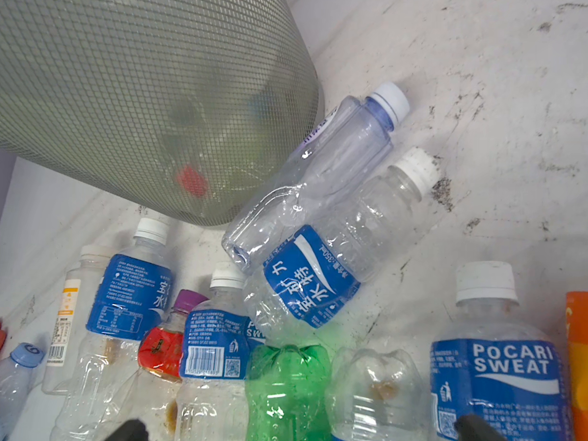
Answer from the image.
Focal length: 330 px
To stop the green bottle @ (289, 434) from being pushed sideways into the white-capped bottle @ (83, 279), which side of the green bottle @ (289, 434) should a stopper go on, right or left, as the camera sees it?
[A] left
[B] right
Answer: [A] left
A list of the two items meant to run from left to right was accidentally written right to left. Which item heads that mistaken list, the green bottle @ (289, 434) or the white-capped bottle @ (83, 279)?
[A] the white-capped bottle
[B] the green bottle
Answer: [B] the green bottle
